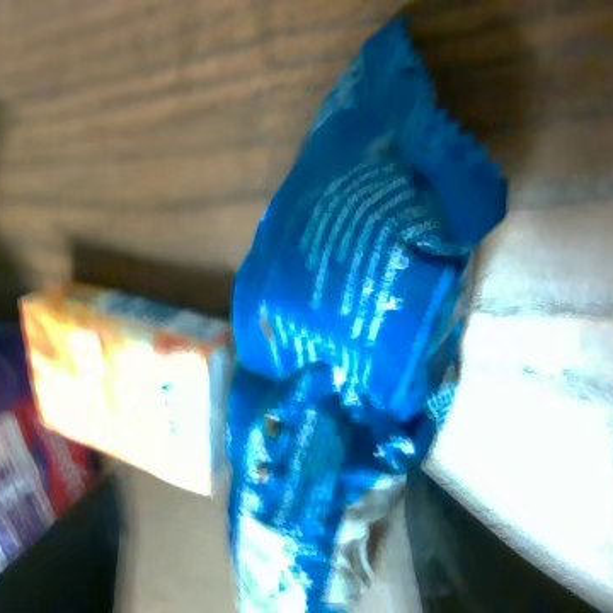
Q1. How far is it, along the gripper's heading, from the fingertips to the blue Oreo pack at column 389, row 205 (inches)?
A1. 0.7in

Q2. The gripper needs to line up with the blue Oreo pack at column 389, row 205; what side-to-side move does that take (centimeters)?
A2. Right: 2.3cm

